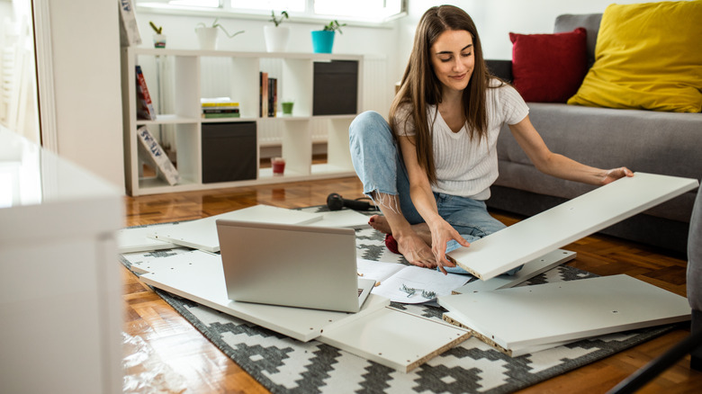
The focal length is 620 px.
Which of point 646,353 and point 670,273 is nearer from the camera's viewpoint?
point 646,353

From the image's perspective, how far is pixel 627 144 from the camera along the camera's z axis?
1.91 metres

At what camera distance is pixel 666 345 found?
1219 mm

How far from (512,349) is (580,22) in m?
1.96

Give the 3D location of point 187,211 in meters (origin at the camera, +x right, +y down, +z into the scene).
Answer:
(-0.62, 0.06, 2.37)

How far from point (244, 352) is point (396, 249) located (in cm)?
76

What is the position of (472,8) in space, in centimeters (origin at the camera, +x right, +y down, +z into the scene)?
(70, -109, 359)

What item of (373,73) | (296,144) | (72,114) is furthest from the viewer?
(373,73)

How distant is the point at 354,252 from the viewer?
1.15m

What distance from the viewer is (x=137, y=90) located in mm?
2646

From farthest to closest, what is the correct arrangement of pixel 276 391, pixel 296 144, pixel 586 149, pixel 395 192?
pixel 296 144 > pixel 586 149 > pixel 395 192 > pixel 276 391

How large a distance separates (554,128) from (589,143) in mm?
156

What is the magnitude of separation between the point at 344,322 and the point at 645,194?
2.28 feet

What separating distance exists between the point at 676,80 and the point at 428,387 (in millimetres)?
1634

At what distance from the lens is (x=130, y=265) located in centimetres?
167

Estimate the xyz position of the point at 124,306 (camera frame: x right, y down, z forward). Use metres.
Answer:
(-0.50, 0.24, 1.37)

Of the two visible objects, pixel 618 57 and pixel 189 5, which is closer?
pixel 618 57

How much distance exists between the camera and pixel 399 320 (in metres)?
1.24

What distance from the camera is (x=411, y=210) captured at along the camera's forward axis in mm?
1784

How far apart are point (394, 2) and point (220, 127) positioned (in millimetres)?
1828

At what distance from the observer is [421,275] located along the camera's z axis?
62.1 inches

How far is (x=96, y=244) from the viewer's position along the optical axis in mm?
469

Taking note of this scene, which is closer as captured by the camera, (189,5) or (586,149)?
(586,149)
